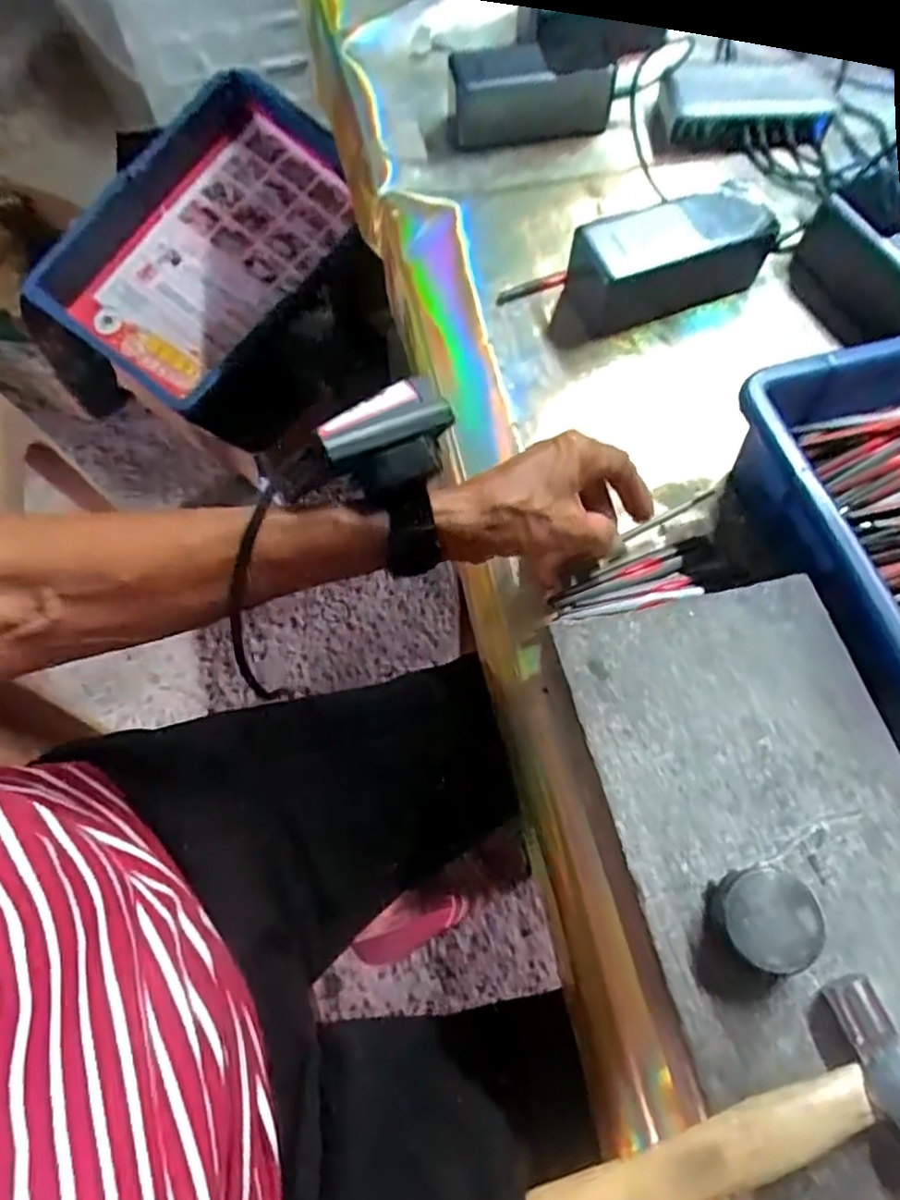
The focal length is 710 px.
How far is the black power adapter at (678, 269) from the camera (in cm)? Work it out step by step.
Edges: (560, 298), (778, 223)
Real size ≈ 15.3 cm
Size in pixels = √((778 − 560)² + (298 − 223)²) = 231 px
Depth = focal length × real size / size in pixels = 710 × 15.3 / 231 = 47.0 cm
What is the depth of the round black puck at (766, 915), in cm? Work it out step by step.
Edges: (707, 921), (825, 921)
Real size ≈ 4.7 cm
Size in pixels = 825 − 707 = 118 px
Depth = focal length × real size / size in pixels = 710 × 4.7 / 118 = 28.3 cm
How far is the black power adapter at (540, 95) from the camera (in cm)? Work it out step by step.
Edges: (448, 103), (615, 82)
Real size ≈ 13.2 cm
Size in pixels = √((615 − 448)² + (103 − 82)²) = 168 px
Depth = focal length × real size / size in pixels = 710 × 13.2 / 168 = 55.8 cm
